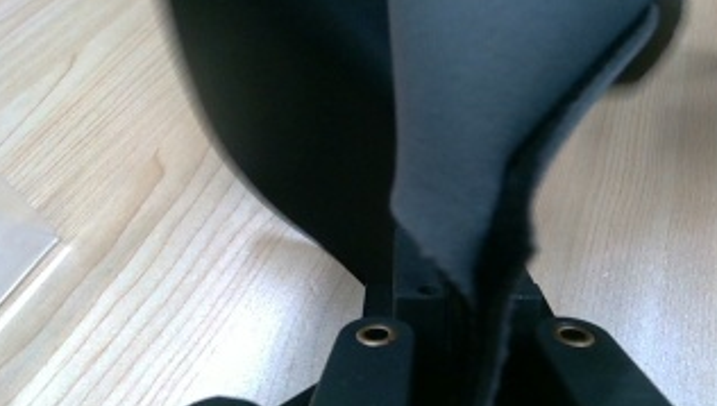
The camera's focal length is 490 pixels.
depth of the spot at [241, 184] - 13 inches
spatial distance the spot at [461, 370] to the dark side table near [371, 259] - Dark side table not visible
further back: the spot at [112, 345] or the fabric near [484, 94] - The spot at [112, 345]
